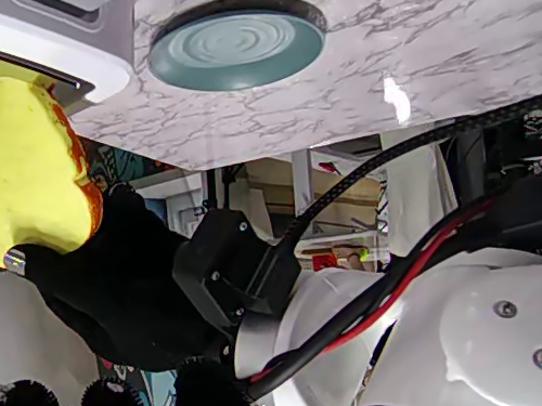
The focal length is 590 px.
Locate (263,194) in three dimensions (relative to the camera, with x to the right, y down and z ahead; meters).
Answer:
(-0.052, -0.040, 3.195)

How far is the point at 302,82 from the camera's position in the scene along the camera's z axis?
31.81 inches

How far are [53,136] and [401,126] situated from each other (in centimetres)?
81.8

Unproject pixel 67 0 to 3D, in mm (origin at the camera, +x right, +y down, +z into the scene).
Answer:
(-87, -88, 252)

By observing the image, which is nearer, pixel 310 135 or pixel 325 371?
pixel 325 371

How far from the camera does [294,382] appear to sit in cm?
25.2

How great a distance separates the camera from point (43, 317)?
1.043 m

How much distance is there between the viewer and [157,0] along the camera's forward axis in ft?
1.825

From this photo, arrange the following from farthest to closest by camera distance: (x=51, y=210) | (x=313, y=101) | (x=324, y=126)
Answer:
(x=324, y=126) > (x=313, y=101) > (x=51, y=210)

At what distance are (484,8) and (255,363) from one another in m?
0.523

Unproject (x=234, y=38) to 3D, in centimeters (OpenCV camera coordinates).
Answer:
(-4.1, -16.8, 63.7)

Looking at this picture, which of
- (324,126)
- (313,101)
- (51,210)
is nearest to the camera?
(51,210)

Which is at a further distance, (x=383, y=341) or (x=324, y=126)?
(x=324, y=126)

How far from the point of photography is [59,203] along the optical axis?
31.5 centimetres

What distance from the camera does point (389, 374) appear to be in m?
0.235

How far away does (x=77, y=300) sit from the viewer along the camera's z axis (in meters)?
0.315

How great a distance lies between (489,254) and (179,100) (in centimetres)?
62.0

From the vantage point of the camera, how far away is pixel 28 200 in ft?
1.042

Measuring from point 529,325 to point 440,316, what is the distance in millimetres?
29

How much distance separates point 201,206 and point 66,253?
4.073ft

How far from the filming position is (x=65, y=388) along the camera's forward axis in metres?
1.036

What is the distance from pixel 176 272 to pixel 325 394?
0.265 ft
